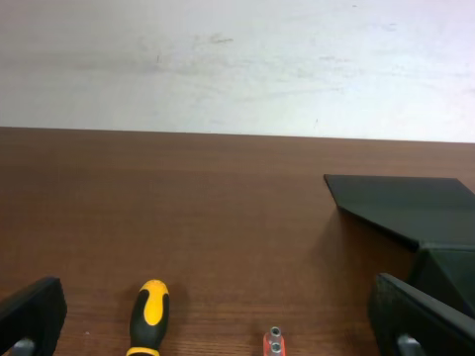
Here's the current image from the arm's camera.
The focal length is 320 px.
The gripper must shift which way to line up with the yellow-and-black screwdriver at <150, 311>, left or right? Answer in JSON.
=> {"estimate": "left"}
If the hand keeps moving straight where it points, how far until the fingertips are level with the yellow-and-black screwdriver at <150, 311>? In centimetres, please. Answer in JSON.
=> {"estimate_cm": 10.7}
